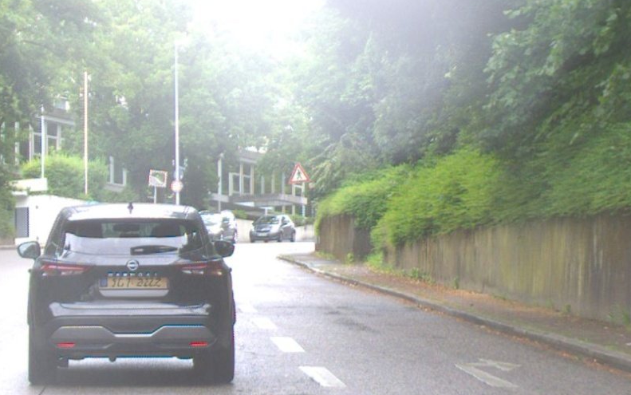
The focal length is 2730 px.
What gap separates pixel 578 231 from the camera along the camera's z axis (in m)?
40.3

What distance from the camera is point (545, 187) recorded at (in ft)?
141

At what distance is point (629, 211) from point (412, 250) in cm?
3122

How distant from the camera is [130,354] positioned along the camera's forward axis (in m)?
23.1

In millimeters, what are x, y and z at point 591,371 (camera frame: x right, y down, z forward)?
(2822, 1767, 28169)

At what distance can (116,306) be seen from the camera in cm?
2298

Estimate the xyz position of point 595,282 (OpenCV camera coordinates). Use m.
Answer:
(3.90, 1.19, 38.37)

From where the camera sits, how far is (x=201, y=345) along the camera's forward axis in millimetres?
23046

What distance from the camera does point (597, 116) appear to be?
38.3 meters

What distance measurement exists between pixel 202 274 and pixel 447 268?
35.9 metres

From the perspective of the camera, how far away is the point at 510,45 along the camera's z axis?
4184 cm

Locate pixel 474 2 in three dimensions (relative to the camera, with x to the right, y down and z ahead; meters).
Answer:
(2.39, -2.91, 41.34)

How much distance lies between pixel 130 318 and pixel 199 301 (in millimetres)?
601

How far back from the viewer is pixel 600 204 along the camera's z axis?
120 feet

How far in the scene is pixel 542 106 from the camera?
121ft

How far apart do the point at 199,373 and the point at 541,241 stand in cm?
2160
